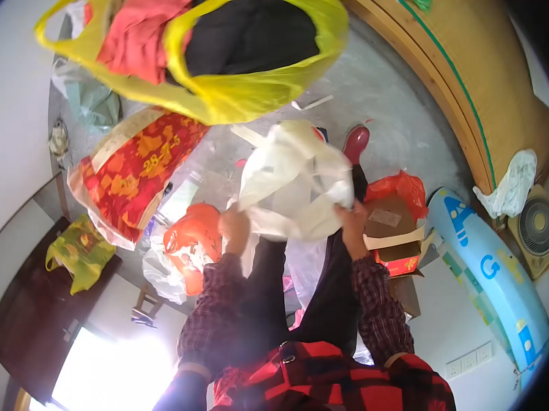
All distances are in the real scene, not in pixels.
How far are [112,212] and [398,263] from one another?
930mm

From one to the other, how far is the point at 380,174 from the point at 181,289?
1372mm

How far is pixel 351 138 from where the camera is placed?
2.453 ft

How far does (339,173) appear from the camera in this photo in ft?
1.306

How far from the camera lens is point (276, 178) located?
52.4 cm

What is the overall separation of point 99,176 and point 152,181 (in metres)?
0.204

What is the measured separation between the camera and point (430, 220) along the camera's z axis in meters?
0.880

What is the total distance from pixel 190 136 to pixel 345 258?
0.651 meters

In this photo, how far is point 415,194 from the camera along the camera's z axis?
77.5 centimetres

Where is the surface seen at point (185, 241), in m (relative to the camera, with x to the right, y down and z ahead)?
(-0.392, 0.162, 0.876)

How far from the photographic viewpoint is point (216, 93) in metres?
0.202

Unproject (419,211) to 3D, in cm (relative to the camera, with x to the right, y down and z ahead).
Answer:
(64.1, 1.9, 77.3)

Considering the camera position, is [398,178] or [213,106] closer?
[213,106]

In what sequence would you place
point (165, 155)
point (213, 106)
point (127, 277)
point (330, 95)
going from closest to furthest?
point (213, 106), point (165, 155), point (330, 95), point (127, 277)

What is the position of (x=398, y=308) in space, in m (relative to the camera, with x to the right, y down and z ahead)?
(0.254, 0.199, 0.334)

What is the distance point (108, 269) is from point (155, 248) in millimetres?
626

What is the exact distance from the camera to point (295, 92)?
0.342 m

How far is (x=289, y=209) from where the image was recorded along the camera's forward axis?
1.752ft

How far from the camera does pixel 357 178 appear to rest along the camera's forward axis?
2.182 feet

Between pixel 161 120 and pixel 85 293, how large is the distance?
1673 mm

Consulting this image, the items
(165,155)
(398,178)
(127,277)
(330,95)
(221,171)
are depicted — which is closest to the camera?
(165,155)

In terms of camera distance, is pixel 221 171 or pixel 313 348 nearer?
pixel 313 348

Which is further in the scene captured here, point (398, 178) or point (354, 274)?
point (398, 178)
